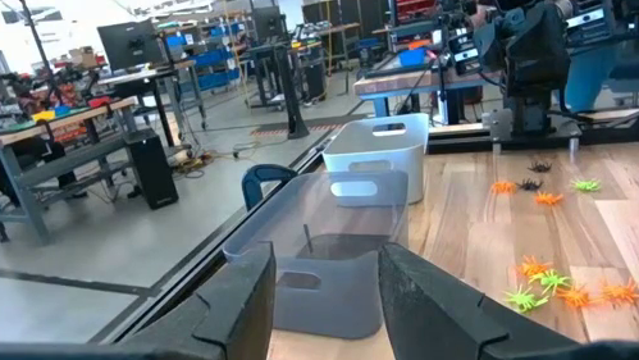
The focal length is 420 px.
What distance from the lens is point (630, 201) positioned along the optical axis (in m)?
0.481

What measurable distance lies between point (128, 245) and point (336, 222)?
8.540ft

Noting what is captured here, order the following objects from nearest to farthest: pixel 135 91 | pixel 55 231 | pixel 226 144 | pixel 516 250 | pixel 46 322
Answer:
pixel 516 250
pixel 46 322
pixel 55 231
pixel 135 91
pixel 226 144

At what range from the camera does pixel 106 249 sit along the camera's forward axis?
274.0 centimetres

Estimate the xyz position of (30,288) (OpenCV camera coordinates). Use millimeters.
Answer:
(-1763, 661, 2379)

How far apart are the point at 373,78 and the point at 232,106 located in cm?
408.1

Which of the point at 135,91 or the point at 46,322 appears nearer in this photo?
the point at 46,322

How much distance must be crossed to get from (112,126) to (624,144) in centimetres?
364.5

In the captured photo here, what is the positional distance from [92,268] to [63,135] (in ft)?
4.523

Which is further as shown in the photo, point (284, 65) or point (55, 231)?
point (284, 65)

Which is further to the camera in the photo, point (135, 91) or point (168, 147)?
point (168, 147)

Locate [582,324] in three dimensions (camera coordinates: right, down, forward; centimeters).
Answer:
(19.9, 11.0, 32.3)

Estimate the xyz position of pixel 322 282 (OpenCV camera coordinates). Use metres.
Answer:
(0.001, 0.081, 0.326)

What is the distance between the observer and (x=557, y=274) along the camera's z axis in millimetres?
384

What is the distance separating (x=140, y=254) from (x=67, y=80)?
176.7 cm

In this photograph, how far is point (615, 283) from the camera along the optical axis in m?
0.359

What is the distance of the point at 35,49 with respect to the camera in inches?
140.57

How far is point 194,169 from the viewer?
4.233m

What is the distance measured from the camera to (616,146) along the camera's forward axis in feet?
2.076

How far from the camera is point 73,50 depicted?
414.9 cm

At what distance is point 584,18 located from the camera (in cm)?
50.0

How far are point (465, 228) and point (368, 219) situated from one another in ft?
0.401

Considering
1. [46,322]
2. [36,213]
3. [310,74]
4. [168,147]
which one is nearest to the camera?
[46,322]
